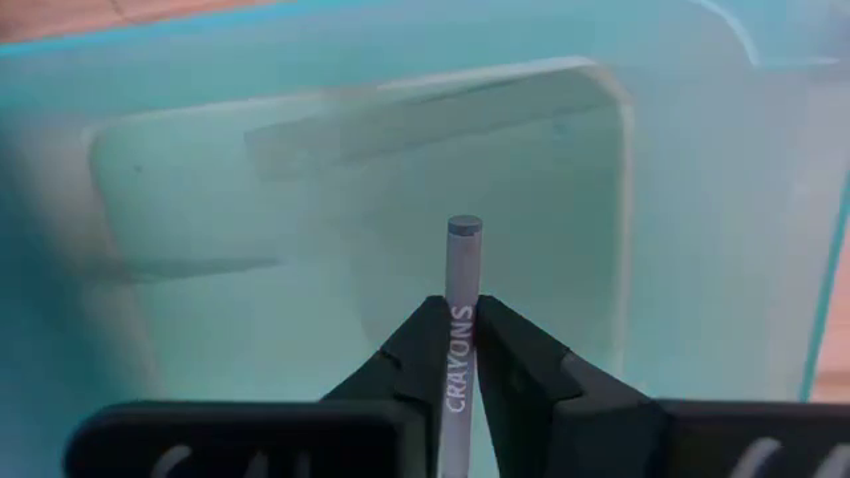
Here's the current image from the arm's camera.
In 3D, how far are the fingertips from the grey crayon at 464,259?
Roughly 1.9 centimeters
